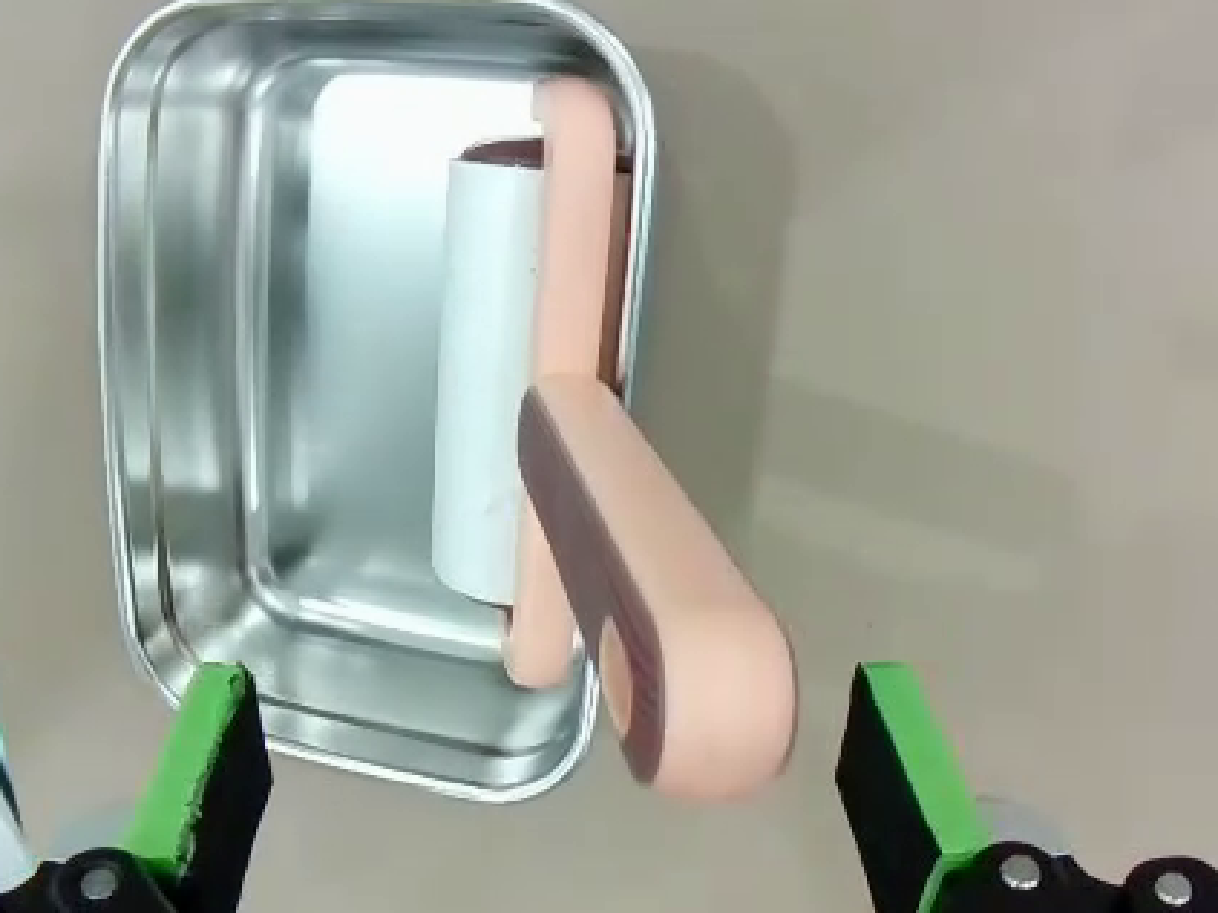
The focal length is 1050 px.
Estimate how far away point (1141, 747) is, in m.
0.26
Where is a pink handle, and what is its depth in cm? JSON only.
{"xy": [698, 672], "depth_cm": 10.9}
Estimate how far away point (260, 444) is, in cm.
29.1
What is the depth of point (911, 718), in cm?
12.3
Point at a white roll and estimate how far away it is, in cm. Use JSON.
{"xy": [493, 203], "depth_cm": 21.5}
